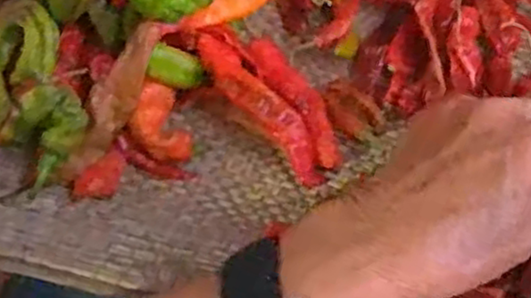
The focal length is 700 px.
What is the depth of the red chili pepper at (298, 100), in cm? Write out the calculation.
Endpoints: (255, 37), (339, 166)
Real size ≈ 10.5 cm
Size in pixels = √((339 - 255)² + (166 - 37)²) = 154 px
Distance from the camera = focal length × real size / size in pixels = 700 × 10.5 / 154 = 47.7 cm
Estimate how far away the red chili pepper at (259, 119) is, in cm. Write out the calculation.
Endpoints: (195, 43), (322, 177)
Real size ≈ 12.1 cm
Size in pixels = √((322 - 195)² + (177 - 43)²) = 185 px
Distance from the camera = focal length × real size / size in pixels = 700 × 12.1 / 185 = 45.8 cm
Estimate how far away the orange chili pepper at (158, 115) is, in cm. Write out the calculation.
Endpoints: (159, 83), (159, 162)
Real size ≈ 5.2 cm
Size in pixels = 162 - 83 = 79 px
Distance from the camera = focal length × real size / size in pixels = 700 × 5.2 / 79 = 46.1 cm
